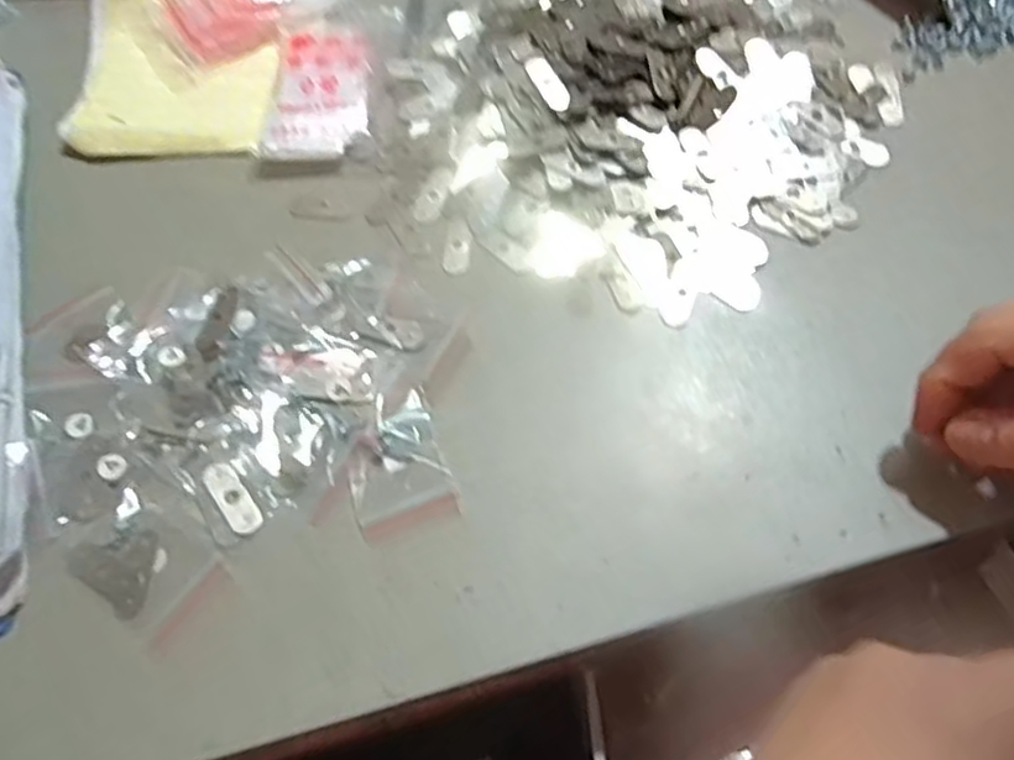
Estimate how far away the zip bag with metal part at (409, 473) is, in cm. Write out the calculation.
Endpoints: (384, 401), (427, 520)
Real size ~ 5.1 cm
Apparent size = sqrt((427 - 384)**2 + (520 - 401)**2) = 127 px
Focal length ~ 800 px
Depth = focal length * real size / apparent size = 800 * 5.1 / 127 = 32.1 cm
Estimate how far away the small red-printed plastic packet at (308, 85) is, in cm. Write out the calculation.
Endpoints: (316, 25), (316, 163)
Real size ~ 7.2 cm
Apparent size = 163 - 25 = 138 px
Depth = focal length * real size / apparent size = 800 * 7.2 / 138 = 41.7 cm
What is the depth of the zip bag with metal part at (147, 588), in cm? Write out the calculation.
Endpoints: (80, 535), (181, 630)
Real size ~ 5.3 cm
Apparent size = sqrt((181 - 80)**2 + (630 - 535)**2) = 139 px
Depth = focal length * real size / apparent size = 800 * 5.3 / 139 = 30.5 cm
